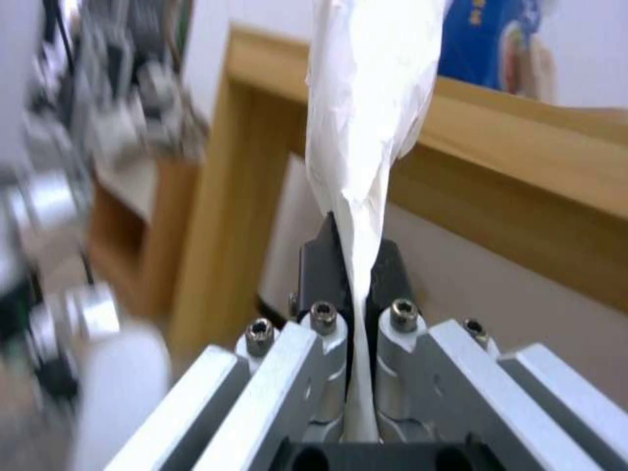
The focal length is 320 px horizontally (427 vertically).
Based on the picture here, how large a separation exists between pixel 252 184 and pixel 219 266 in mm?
248

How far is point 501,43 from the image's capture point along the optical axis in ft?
2.138

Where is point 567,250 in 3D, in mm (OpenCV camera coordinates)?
(675, 29, 847)

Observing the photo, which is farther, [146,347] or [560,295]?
[560,295]

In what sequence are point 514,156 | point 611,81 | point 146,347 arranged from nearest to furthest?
point 146,347, point 514,156, point 611,81

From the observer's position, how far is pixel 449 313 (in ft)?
3.507

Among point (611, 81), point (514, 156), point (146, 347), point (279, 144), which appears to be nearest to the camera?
point (146, 347)

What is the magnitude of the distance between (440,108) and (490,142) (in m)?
0.104

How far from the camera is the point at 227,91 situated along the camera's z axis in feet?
3.154

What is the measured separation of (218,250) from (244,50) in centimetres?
50.3

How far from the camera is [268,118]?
3.724 feet

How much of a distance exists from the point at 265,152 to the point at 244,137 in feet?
0.374

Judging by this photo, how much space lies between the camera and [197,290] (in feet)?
3.425

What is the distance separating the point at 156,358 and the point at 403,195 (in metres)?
0.862

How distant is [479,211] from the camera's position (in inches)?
37.73

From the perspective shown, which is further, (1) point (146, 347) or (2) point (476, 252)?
(2) point (476, 252)

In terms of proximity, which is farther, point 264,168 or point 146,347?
point 264,168

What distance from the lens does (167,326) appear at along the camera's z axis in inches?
40.97

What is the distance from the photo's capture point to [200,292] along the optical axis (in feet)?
3.458

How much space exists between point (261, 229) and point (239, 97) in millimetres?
404

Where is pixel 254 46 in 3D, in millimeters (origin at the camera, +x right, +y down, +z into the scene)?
(-160, -385, 861)

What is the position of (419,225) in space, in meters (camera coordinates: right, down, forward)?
(0.370, -0.029, 1.122)

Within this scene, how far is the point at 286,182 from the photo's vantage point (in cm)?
130.6
